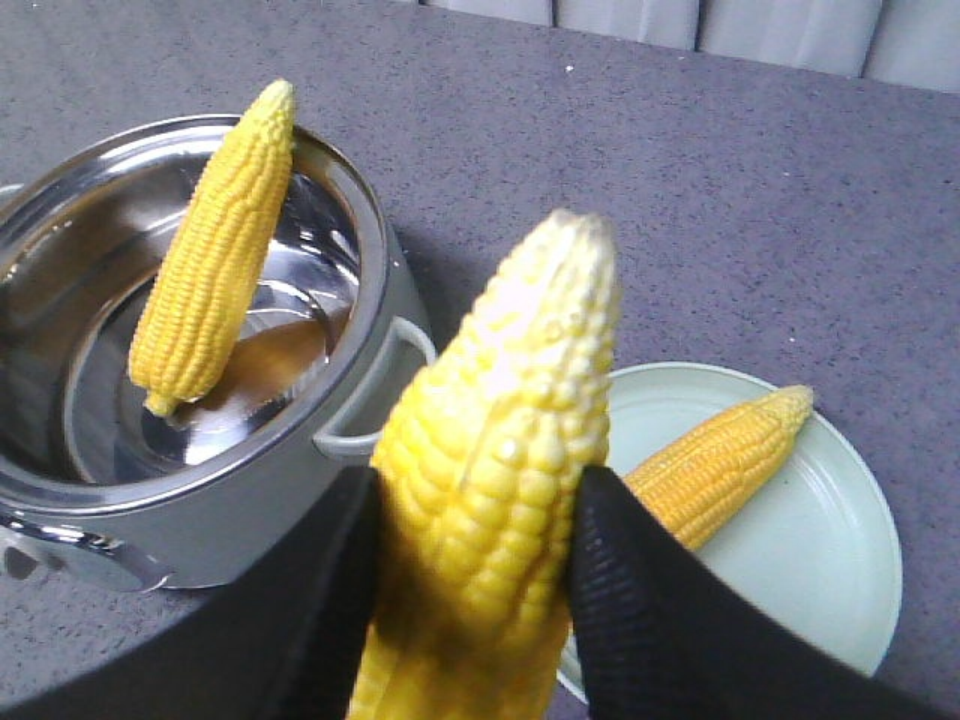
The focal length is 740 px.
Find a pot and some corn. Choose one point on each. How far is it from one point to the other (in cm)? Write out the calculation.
Pot: at (117, 495), depth ≈ 31.6 cm
Corn: at (191, 321), depth ≈ 40.0 cm
Offset in the image plane ≈ 7.5 cm
Depth offset = 40.0 - 31.6 = 8.4 cm
Distance = √(offset in the image plane² + depth offset²) = √(7.5² + 8.4²) = 11.3 cm
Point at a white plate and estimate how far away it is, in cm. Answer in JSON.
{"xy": [812, 548], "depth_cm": 38.9}
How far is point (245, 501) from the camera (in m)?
0.34
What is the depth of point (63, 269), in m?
0.44
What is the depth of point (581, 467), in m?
0.12
